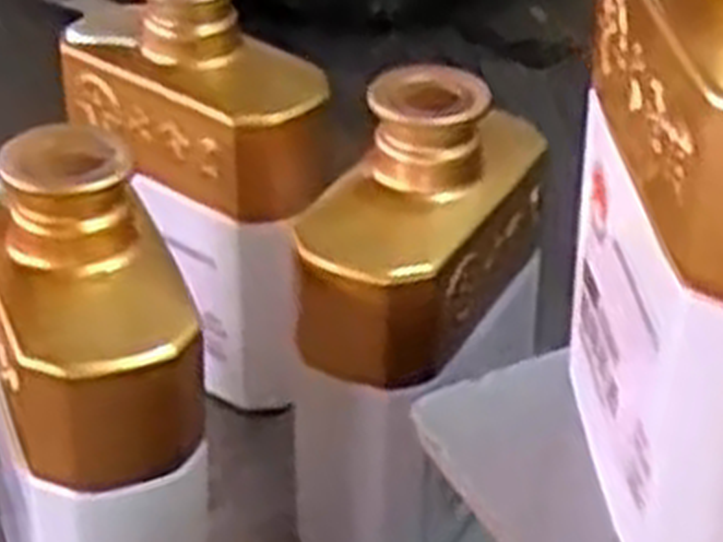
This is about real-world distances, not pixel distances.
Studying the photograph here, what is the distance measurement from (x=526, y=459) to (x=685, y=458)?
0.261ft

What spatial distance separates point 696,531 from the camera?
11.73 inches

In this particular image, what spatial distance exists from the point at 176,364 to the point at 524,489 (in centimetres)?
10.3

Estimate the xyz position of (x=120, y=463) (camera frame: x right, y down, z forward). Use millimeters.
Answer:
(-67, 54, 407)

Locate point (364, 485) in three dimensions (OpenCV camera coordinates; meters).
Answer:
(0.001, 0.072, 0.483)

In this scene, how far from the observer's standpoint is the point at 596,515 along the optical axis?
1.113 feet

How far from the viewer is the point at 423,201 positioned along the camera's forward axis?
44.1 centimetres

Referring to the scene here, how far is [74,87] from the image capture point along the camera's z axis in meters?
0.55

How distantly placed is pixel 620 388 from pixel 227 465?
255 millimetres

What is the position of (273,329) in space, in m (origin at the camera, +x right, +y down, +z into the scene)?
(-0.033, 0.022, 0.538)

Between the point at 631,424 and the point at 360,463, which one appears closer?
the point at 631,424

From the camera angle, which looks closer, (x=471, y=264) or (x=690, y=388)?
(x=690, y=388)

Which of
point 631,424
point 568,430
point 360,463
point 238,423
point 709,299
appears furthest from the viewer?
point 238,423

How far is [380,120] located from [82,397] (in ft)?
0.41

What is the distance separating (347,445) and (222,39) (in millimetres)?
154

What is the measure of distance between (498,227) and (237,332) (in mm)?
136

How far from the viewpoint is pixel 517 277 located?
48.7 centimetres

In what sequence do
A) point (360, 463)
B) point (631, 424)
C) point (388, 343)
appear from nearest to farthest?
point (631, 424)
point (388, 343)
point (360, 463)

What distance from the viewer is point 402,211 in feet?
1.44

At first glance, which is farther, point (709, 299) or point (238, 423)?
point (238, 423)

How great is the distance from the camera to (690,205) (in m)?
0.26

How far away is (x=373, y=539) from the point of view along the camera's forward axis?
1.587 feet

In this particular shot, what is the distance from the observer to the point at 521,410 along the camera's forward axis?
38.3cm
